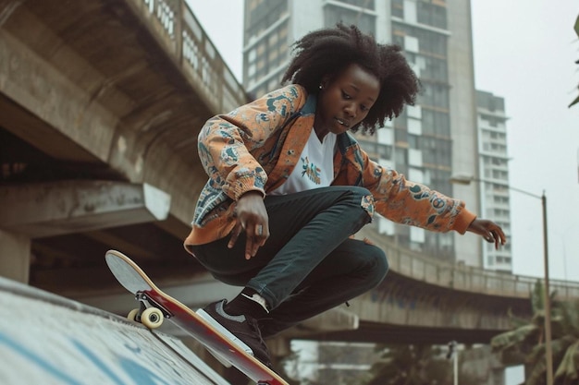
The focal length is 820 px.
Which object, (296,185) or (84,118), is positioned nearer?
(296,185)

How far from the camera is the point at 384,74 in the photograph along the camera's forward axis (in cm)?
324

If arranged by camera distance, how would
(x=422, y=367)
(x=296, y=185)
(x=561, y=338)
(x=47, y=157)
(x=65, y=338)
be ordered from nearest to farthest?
(x=65, y=338)
(x=296, y=185)
(x=47, y=157)
(x=561, y=338)
(x=422, y=367)

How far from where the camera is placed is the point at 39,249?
70.3 feet

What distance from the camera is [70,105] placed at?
11398mm

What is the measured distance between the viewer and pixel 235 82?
59.4 feet

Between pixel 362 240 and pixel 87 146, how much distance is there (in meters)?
9.62

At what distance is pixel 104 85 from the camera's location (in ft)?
39.5

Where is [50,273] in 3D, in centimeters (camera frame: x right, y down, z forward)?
(-674, 229, 2314)

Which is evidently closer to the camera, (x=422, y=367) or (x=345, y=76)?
(x=345, y=76)

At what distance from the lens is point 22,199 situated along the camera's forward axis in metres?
14.3

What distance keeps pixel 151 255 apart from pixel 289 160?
18.8 m

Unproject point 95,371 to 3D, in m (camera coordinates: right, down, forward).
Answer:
(-0.31, 0.28, 1.30)

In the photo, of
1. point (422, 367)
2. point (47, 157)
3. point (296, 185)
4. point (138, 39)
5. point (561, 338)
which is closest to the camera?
point (296, 185)

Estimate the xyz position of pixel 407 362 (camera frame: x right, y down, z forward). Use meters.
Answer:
(9.22, 13.31, 64.19)

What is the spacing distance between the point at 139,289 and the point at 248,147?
2.32 ft

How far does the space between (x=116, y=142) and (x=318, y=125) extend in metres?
10.5

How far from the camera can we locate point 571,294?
52.5 m

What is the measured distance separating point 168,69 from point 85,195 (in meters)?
2.87

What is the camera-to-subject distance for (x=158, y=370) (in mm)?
1697

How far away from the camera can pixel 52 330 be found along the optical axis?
1.27m

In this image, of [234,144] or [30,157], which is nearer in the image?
[234,144]

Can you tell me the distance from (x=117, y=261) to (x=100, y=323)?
73cm
